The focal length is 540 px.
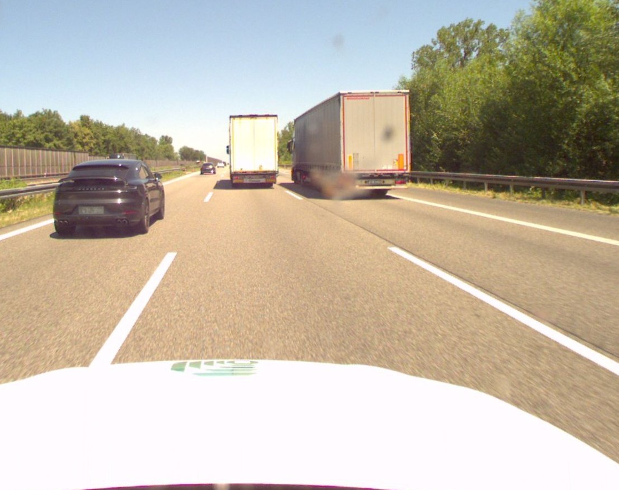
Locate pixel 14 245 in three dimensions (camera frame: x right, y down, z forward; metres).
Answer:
(-5.78, 0.07, 9.77)

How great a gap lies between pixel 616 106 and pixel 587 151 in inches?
99.1

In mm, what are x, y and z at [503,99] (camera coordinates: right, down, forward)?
(9198, -7148, 27930)

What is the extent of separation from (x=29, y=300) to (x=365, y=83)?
1535 cm

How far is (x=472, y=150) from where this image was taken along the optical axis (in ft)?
95.8

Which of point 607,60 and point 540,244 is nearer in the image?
point 540,244

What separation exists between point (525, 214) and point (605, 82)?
31.5 ft

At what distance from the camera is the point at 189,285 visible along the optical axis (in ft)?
21.8

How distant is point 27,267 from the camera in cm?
761

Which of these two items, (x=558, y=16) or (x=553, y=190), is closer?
(x=553, y=190)

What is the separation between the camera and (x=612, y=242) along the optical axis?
1031 cm

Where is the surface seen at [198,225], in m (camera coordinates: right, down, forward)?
(-2.72, -0.43, 12.66)

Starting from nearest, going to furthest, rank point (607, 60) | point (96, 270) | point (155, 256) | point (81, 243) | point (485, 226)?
1. point (96, 270)
2. point (155, 256)
3. point (81, 243)
4. point (485, 226)
5. point (607, 60)

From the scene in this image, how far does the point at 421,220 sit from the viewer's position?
44.3 feet

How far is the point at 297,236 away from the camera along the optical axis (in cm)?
1102

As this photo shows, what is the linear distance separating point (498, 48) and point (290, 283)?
23.6 m

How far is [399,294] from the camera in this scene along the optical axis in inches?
252

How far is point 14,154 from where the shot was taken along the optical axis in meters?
60.0

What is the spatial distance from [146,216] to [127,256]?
326 centimetres

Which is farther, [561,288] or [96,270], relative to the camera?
[96,270]

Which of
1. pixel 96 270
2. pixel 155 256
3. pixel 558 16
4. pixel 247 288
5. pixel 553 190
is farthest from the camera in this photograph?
pixel 558 16

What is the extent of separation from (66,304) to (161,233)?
5.89 m

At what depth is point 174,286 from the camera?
22.0 feet
